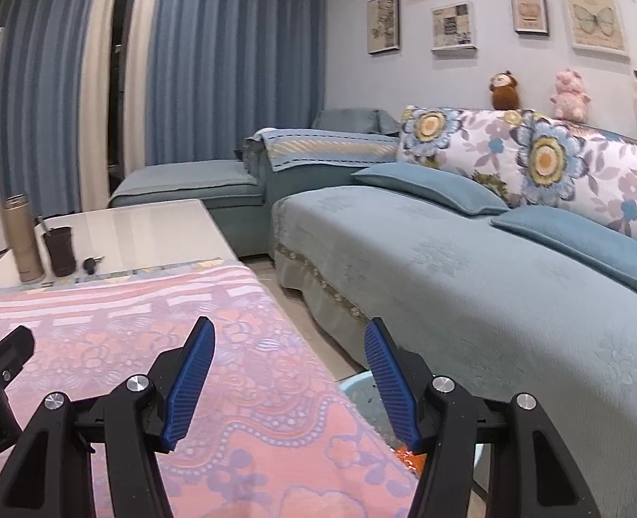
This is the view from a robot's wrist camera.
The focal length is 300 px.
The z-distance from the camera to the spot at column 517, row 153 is 34 in.
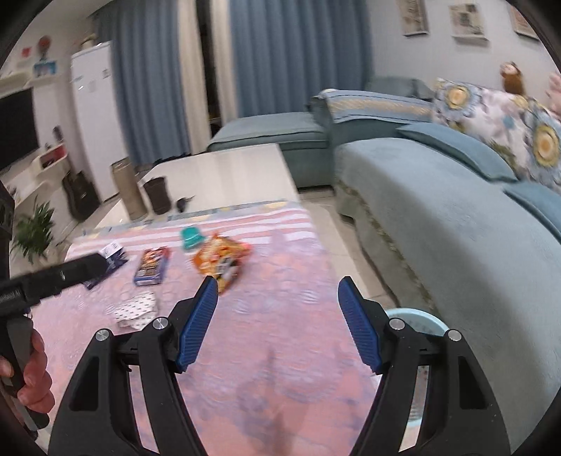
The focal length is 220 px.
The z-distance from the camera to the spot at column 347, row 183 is 39 in.
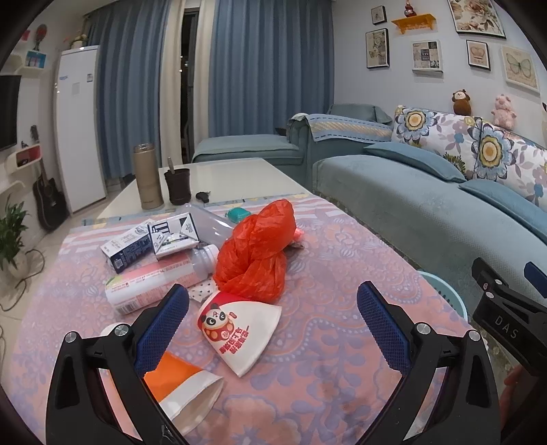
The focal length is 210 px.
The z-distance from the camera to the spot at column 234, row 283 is 9 in.
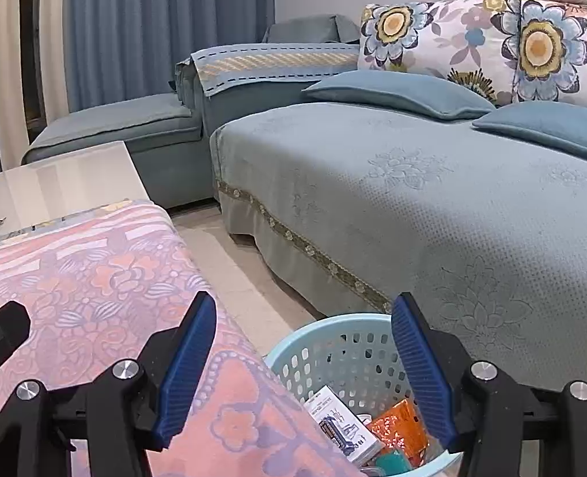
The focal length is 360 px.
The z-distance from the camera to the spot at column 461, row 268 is 17 in.
